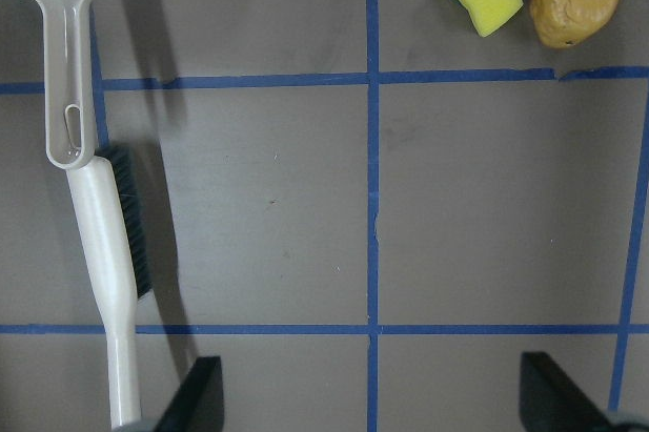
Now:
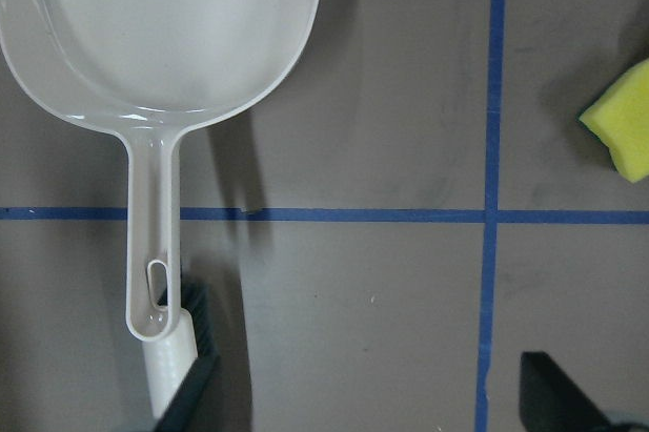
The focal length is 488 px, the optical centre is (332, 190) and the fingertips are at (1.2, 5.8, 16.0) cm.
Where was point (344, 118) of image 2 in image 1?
out of view
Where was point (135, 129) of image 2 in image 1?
out of view
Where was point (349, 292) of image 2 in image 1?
[256, 151]
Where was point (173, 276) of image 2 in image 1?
[86, 117]
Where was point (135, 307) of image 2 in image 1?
[54, 142]
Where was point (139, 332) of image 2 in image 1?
[58, 162]
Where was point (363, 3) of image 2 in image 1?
out of view
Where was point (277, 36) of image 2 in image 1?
out of view
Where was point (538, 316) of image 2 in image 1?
[416, 166]
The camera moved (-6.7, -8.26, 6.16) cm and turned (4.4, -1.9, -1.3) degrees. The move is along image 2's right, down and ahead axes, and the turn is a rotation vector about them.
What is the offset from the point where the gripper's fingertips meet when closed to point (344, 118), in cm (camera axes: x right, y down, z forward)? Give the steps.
Same point in image 1: out of view, so can't triangulate
Depth ≈ 36.1 cm
Right of the camera = (x - centre x) × depth / focal length = (344 - 332) × 36.1 / 488 = 0.9 cm
Down from the camera = (y - centre y) × depth / focal length = (118 - 190) × 36.1 / 488 = -5.3 cm
Offset = (right, down, depth) - fingertips = (0.9, -5.3, 36.1) - (1.2, 5.8, 16.0) = (-0.3, -11.1, 20.1) cm
Is that point where the fingertips would close? no
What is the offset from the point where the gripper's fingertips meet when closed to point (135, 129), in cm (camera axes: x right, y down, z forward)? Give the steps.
Same point in image 1: out of view, so can't triangulate
Depth ≈ 31.9 cm
Right of the camera = (x - centre x) × depth / focal length = (135 - 332) × 31.9 / 488 = -12.9 cm
Down from the camera = (y - centre y) × depth / focal length = (129 - 190) × 31.9 / 488 = -4.0 cm
Offset = (right, down, depth) - fingertips = (-12.9, -4.0, 31.9) - (1.2, 5.8, 16.0) = (-14.1, -9.8, 15.9) cm
Is that point where the fingertips would close? no
